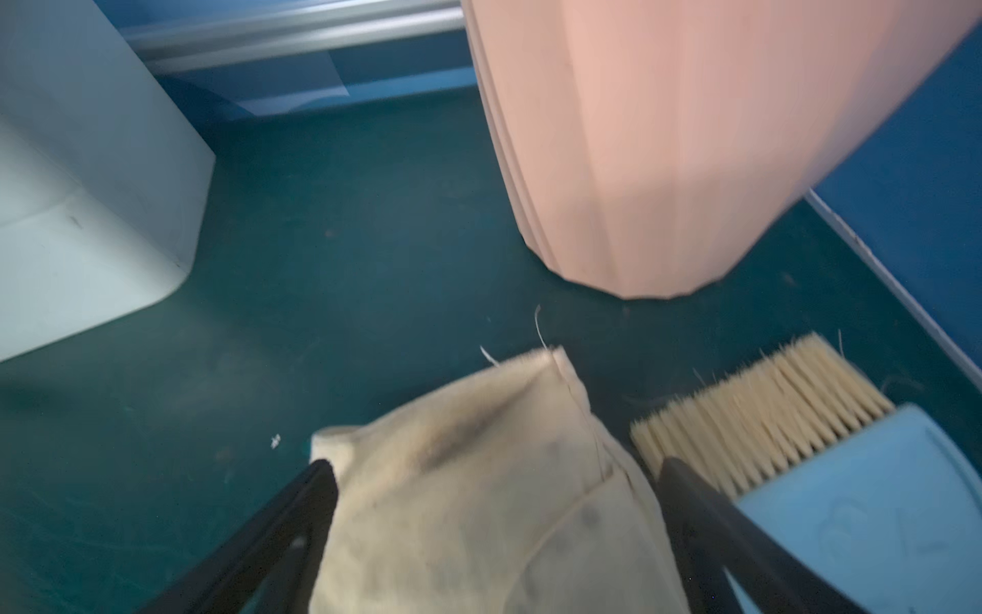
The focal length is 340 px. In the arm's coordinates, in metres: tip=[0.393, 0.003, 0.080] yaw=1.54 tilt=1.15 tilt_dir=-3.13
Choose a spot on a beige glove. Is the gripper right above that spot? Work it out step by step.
Beige glove: at (468, 479)
Spot straight below the gripper: (507, 525)
Gap right in the image ~ -0.018 m
Gap up in the image ~ 0.016 m
Image right, in the arm's axes = (cos(yaw), sin(yaw)) = (cos(1.54), sin(1.54)) = (0.031, 1.000)
Image up, in the arm's axes = (-sin(yaw), cos(yaw)) = (-1.000, 0.031)
Move = gap right * image right + gap up * image up = -0.018 * (0.031, 1.000) + 0.016 * (-1.000, 0.031) = (-0.017, -0.018) m
New position = tip + move = (0.393, 0.003) + (-0.017, -0.018) = (0.376, -0.015) m
Length of the move = sqrt((-0.017)**2 + (-0.018)**2) = 0.025 m
Lined up (within 0.02 m)? 0.025 >= 0.02, so no
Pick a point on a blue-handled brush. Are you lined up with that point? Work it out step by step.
Blue-handled brush: at (770, 404)
Spot straight below the gripper: (507, 525)
Gap right in the image ~ 0.128 m
Gap up in the image ~ 0.045 m
Image right, in the arm's axes = (cos(yaw), sin(yaw)) = (cos(1.54), sin(1.54)) = (0.031, 1.000)
Image up, in the arm's axes = (-sin(yaw), cos(yaw)) = (-1.000, 0.031)
Move = gap right * image right + gap up * image up = 0.128 * (0.031, 1.000) + 0.045 * (-1.000, 0.031) = (-0.041, 0.129) m
New position = tip + move = (0.393, 0.003) + (-0.041, 0.129) = (0.352, 0.132) m
Length of the move = sqrt((-0.041)**2 + 0.129**2) = 0.135 m
Lined up (within 0.02 m)? 0.135 >= 0.02, so no
